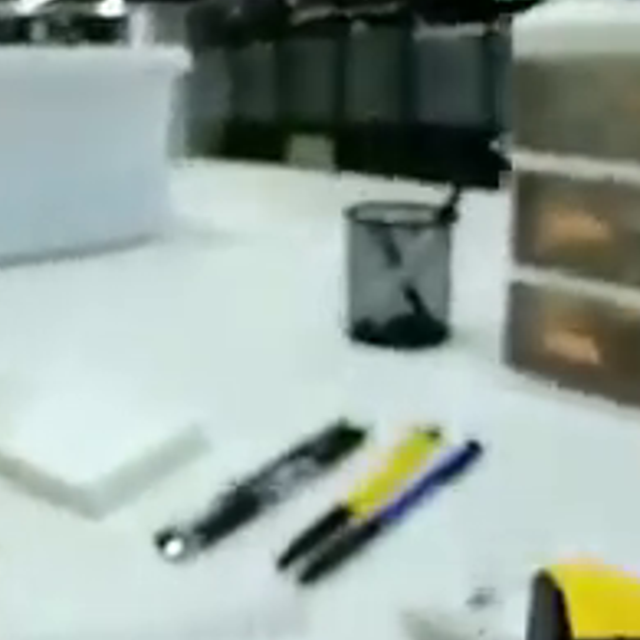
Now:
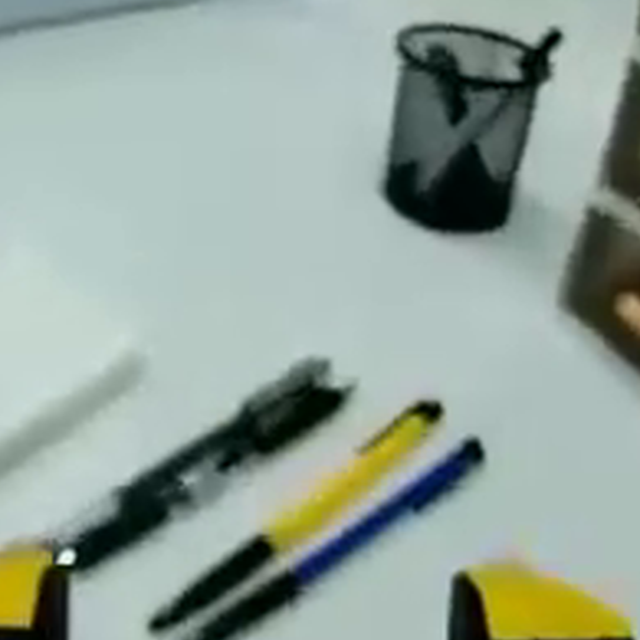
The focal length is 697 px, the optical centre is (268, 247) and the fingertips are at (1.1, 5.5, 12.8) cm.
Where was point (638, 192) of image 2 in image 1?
[539, 259]
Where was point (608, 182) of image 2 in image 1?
[517, 258]
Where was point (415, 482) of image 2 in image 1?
[439, 467]
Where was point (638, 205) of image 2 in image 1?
[542, 267]
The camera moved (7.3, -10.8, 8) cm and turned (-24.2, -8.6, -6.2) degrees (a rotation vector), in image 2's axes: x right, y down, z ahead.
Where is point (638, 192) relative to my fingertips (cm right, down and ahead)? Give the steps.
In image 1: (539, 259)
Lens distortion: noticeable, but triangulation still works here
Without the rotation = (539, 259) rotated by (24.2, 8.6, 6.2) degrees = (712, -21)
Disparity in y = -21 - 192 = -213 px
Pixels from centre = -21 - 247 = -268 px
Depth = (focal length * move down - pixels from centre * move ahead) / disparity = (697 * (-10.8) - (-268) * 8) / (-213) = (-7527.6 - (-2144)) / (-213) = -5383.6 / (-213) = 25.3 cm
Right of the camera: about 15.0 cm
Down from the camera: about -2.2 cm
From the fingertips = (right, down, depth) - fingertips = (15.0, -2.2, 25.3) - (1.1, 5.5, 12.8) = (13.9, -7.7, 12.5) cm
Would closing now pinch that exact spot? no
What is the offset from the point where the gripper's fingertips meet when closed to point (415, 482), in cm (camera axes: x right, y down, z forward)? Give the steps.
In image 1: (439, 467)
Lens distortion: noticeable, but triangulation still works here
Without the rotation = (439, 467) rotated by (24.2, 8.6, 6.2) degrees = (536, 191)
Disparity in y = 191 - 482 = -291 px
Pixels from centre = 191 - 247 = -56 px
Depth = (focal length * move down - pixels from centre * move ahead) / disparity = (697 * (-10.8) - (-56) * 8) / (-291) = (-7527.6 - (-448)) / (-291) = -7079.6 / (-291) = 24.3 cm
Right of the camera: about 5.4 cm
Down from the camera: about 8.7 cm
From the fingertips = (right, down, depth) - fingertips = (5.4, 8.7, 24.3) - (1.1, 5.5, 12.8) = (4.3, 3.2, 11.5) cm
Would closing now pinch that exact spot? no
